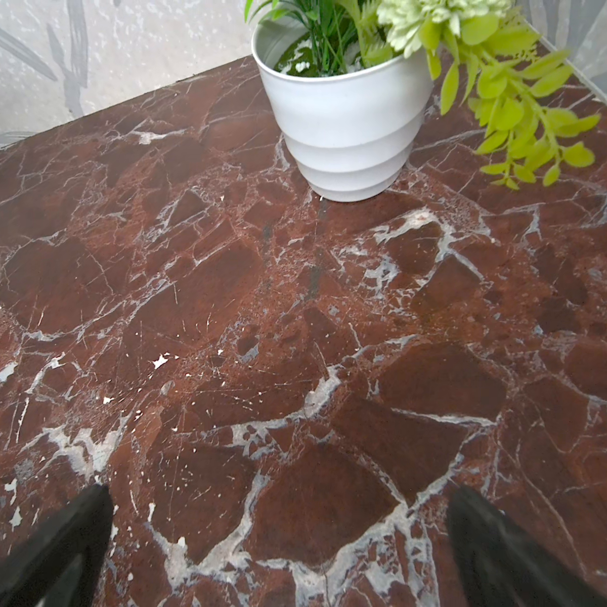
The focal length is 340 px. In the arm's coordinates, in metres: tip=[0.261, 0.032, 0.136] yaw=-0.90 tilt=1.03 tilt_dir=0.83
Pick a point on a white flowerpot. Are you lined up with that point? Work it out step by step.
White flowerpot: pixel (349, 121)
Where the gripper would land if lowered straight down: (326, 513)
Gap right in the picture ~ 0.044 m
Gap up in the picture ~ 0.203 m
Picture right, in the arm's axes = (cos(yaw), sin(yaw)) = (cos(-0.90), sin(-0.90)) = (0.622, -0.783)
Picture up, in the arm's axes = (-sin(yaw), cos(yaw)) = (0.783, 0.622)
Move = gap right * picture right + gap up * picture up = 0.044 * (0.622, -0.783) + 0.203 * (0.783, 0.622) = (0.186, 0.092) m
Target = tip + move = (0.261, 0.032) + (0.186, 0.092) = (0.447, 0.124) m
Distance to move = sqrt(0.186**2 + 0.092**2) = 0.208 m
Lined up (within 0.02 m)? 0.208 >= 0.02, so no
